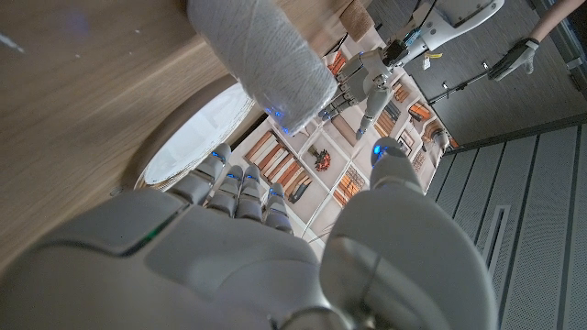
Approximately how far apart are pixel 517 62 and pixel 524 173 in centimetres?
104.2

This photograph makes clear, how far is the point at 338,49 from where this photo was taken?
950 mm

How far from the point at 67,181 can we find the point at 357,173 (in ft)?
2.997

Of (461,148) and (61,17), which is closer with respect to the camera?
(61,17)

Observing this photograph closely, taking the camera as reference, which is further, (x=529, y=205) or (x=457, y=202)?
(x=457, y=202)

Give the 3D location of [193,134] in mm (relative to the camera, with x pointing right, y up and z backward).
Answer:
(-146, 50, -308)

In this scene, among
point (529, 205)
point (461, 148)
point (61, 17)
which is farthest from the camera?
point (461, 148)

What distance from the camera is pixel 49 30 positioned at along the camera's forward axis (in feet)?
0.273

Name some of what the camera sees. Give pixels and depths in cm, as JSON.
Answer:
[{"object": "spool", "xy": [263, 56], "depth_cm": 11.8}]

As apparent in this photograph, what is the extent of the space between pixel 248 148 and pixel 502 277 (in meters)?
1.601

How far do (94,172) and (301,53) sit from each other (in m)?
0.204

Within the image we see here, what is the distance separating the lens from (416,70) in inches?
75.52

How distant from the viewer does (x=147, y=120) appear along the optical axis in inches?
7.41

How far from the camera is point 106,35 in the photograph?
4.03 inches

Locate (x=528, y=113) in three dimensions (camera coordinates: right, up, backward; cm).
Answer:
(187.9, 41.3, -159.8)

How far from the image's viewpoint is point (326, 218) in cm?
83.4

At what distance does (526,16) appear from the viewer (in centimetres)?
131.7

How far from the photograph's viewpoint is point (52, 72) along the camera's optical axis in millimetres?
96
